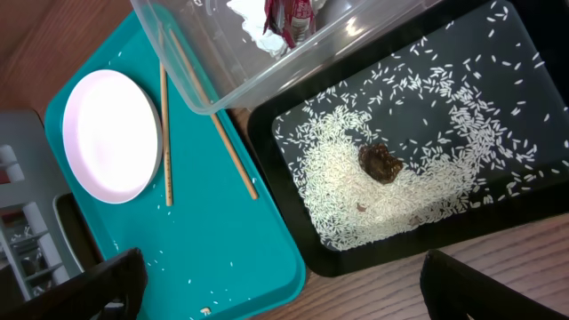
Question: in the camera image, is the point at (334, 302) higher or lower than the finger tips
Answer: In the camera image, the point at (334, 302) appears lower than the finger tips.

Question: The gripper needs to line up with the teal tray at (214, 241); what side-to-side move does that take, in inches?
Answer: About 3.5 inches to the left.

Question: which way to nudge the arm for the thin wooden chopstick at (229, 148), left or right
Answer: left

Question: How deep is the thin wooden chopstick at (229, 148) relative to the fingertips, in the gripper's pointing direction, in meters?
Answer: 0.252 meters ahead.

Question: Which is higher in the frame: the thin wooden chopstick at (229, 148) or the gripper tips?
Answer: The thin wooden chopstick at (229, 148) is higher in the frame.

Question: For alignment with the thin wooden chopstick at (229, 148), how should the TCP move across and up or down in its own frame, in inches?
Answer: The gripper should go 2.6 inches to the left and 2.5 inches down.

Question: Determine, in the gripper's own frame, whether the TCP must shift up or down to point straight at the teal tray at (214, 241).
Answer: For pointing at the teal tray at (214, 241), the required vertical shift in gripper coordinates is down.

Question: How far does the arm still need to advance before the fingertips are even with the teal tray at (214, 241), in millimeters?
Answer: It's 225 millimeters.

